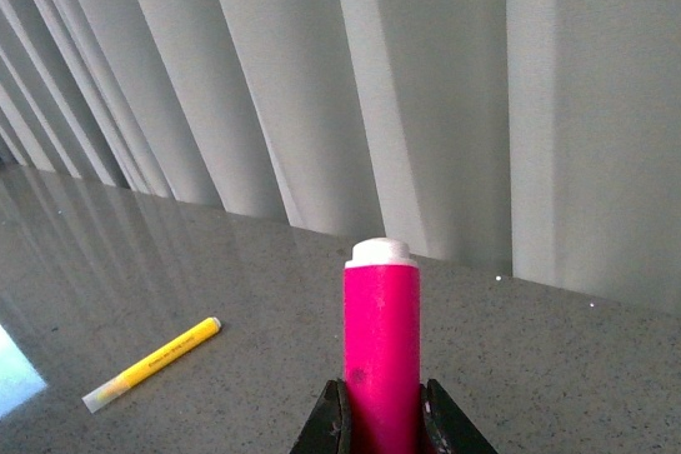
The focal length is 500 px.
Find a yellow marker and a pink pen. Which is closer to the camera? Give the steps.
Yellow marker: at (153, 364), depth ≈ 45.3 cm
Pink pen: at (379, 378), depth ≈ 9.1 cm
Depths: 9.1 < 45.3
Answer: pink pen
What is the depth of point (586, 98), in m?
0.331
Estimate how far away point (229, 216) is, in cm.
73.3
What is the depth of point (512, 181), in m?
0.410
